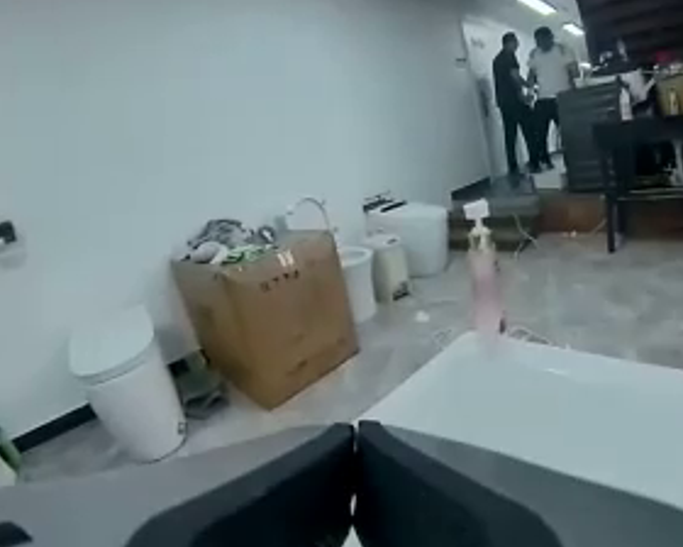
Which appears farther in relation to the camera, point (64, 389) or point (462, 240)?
point (462, 240)

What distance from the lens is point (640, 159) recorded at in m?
2.397

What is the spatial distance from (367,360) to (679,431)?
1516 millimetres

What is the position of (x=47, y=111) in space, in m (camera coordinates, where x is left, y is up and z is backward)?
(1.580, 0.829, -1.579)

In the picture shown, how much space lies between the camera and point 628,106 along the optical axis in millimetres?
2091

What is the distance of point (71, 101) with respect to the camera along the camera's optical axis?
1651 mm

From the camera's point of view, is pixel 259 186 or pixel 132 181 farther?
pixel 259 186

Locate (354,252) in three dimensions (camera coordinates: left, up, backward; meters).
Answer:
(-0.083, 0.129, -2.306)

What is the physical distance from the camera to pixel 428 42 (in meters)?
3.464

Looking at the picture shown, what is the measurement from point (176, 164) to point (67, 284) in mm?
916

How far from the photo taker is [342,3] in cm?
270.5

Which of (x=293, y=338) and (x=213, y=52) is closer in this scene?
(x=293, y=338)

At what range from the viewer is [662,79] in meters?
1.892

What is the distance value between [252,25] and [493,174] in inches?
135.20

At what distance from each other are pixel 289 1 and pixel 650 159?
321.8cm

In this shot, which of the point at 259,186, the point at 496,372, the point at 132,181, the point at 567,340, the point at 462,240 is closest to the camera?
the point at 496,372

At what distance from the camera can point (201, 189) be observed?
217.6cm

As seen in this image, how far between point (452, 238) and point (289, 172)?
157.0cm

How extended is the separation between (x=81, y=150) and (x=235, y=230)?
966 millimetres

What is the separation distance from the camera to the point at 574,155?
2658 mm

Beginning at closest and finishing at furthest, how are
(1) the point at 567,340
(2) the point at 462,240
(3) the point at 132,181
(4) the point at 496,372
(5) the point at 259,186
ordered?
(4) the point at 496,372 < (1) the point at 567,340 < (3) the point at 132,181 < (5) the point at 259,186 < (2) the point at 462,240

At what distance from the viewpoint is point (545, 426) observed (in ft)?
1.710

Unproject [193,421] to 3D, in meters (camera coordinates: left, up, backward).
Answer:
(0.702, -0.704, -1.655)
